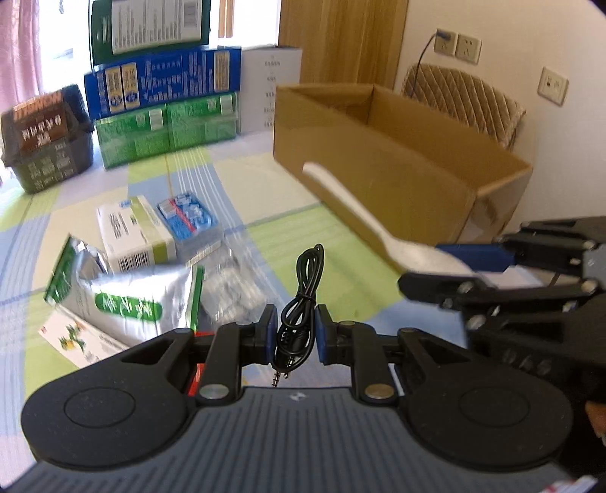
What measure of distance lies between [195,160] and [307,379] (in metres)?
0.401

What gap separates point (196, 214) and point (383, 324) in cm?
22.5

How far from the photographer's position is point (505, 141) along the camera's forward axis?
1.893ft

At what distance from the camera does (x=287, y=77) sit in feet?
1.657

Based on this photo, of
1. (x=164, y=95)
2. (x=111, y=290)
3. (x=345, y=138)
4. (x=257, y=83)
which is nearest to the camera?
(x=111, y=290)

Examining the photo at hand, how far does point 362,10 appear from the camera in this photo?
63.6 cm

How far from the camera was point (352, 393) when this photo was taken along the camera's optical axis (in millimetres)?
59

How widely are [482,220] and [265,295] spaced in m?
0.223

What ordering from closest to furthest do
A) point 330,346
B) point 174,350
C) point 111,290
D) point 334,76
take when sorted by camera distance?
point 174,350 < point 330,346 < point 111,290 < point 334,76

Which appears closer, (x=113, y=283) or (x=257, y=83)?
(x=113, y=283)

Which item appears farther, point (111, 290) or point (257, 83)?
point (257, 83)

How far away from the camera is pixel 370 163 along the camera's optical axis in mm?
275

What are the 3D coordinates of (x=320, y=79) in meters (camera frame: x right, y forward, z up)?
(0.069, 0.742, 0.484)

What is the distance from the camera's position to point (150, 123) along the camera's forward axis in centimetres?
40.9

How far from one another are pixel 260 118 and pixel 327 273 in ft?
1.290

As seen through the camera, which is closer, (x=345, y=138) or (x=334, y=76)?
(x=345, y=138)

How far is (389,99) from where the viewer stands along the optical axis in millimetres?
452

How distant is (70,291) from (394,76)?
1107 millimetres

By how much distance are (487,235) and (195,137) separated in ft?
1.618

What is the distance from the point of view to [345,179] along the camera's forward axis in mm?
322

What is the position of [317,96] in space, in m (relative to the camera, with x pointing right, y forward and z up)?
(0.033, 0.424, 0.240)

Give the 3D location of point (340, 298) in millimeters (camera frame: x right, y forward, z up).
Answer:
(42, 268, -55)

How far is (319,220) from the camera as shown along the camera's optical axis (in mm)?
357
